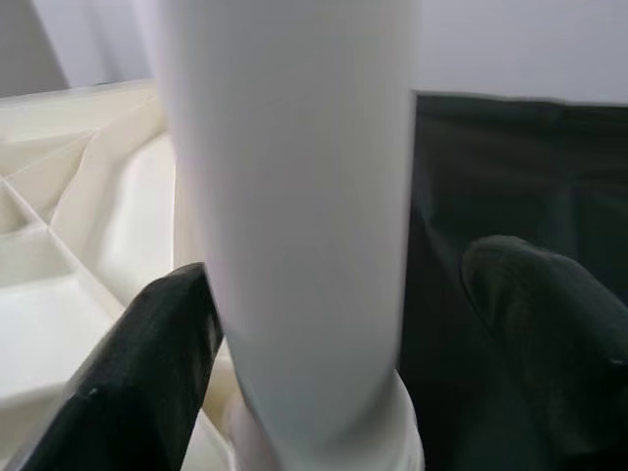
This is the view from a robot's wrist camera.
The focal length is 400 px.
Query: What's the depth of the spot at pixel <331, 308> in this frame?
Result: Its depth is about 6.5 centimeters.
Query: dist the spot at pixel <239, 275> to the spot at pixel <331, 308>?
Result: About 1.6 centimeters, straight-line.
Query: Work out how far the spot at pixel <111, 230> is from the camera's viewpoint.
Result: Somewhere near 25.6 centimeters.
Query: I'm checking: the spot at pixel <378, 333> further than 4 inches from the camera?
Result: No
